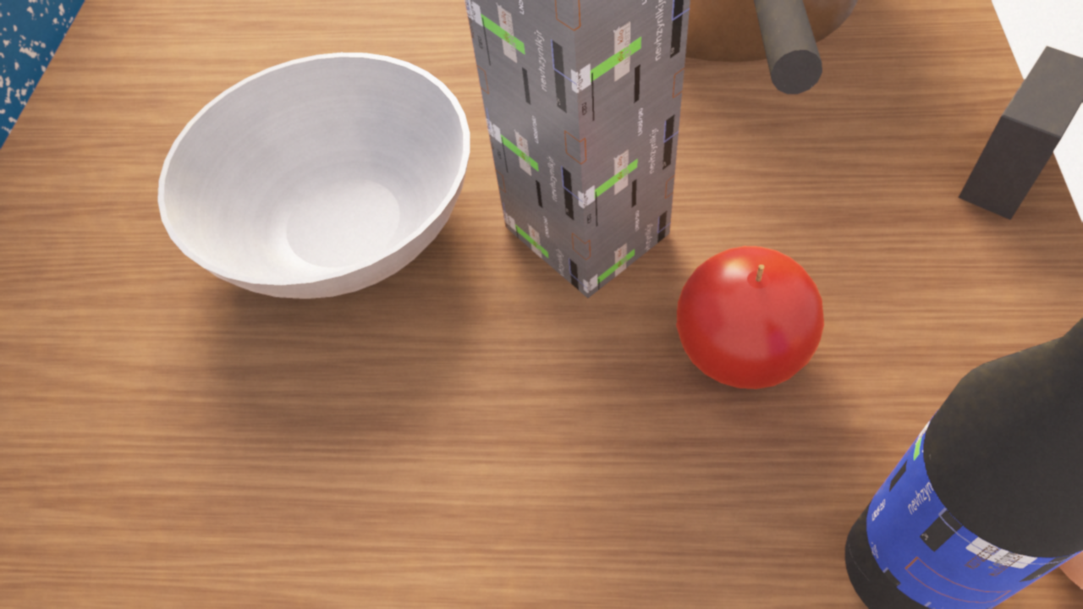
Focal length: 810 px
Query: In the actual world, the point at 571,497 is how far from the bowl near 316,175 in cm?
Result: 27.0
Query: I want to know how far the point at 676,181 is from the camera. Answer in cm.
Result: 50.6
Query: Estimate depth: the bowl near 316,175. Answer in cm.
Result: 52.4
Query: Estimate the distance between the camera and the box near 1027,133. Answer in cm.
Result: 42.4
